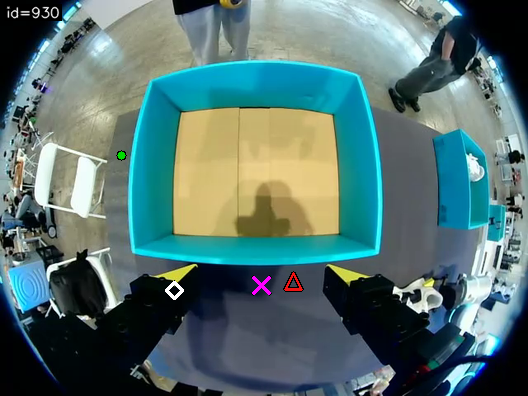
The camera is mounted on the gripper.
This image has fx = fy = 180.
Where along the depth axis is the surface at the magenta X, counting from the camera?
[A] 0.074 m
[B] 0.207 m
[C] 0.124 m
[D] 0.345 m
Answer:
D
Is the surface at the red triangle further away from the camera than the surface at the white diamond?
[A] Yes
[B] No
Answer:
A
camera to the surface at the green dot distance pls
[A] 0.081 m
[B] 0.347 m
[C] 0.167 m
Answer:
B
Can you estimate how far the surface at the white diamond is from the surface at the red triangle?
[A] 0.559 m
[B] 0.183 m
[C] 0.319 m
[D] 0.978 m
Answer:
C
